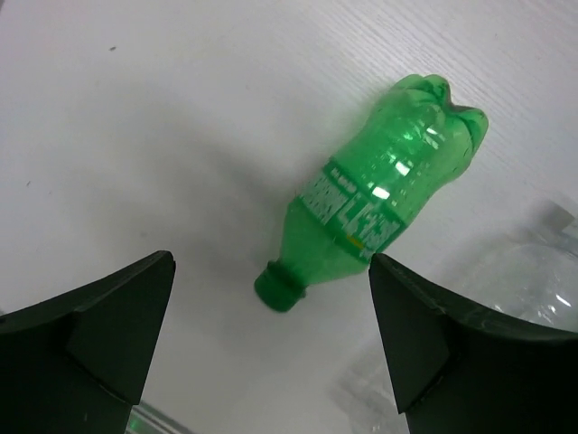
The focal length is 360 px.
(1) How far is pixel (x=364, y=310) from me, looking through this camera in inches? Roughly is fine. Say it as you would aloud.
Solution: ten inches
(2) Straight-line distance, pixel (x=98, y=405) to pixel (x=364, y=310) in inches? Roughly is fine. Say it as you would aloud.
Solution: eight inches
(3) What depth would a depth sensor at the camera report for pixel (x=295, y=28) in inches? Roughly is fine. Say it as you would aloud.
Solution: nine inches
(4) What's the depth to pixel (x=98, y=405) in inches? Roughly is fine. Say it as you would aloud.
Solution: four inches
